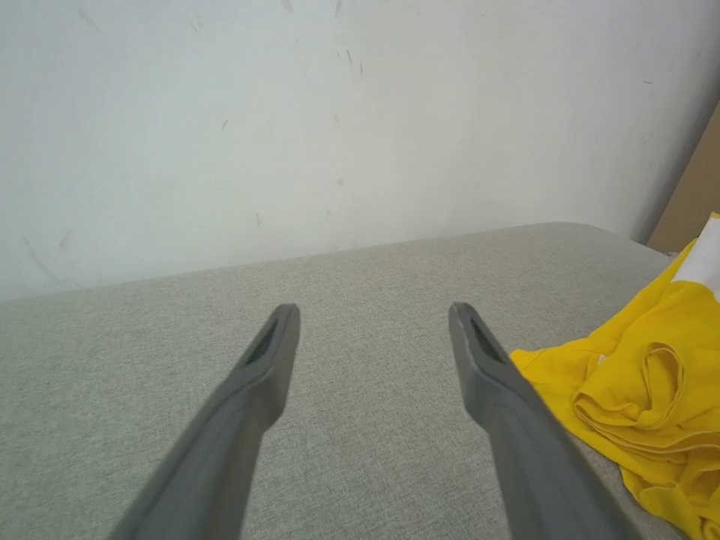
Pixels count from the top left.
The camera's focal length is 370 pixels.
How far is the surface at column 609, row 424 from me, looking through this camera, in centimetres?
The depth is 22 centimetres.
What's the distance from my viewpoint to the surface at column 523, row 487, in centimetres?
The camera is 6 centimetres from the surface at column 523, row 487.
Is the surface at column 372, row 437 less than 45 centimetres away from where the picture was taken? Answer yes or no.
yes
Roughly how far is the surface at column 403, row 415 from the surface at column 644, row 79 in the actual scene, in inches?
Roughly 35 inches.
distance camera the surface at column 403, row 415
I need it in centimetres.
23 centimetres.
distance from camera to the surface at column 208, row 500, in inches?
The surface at column 208, row 500 sits about 2 inches away.
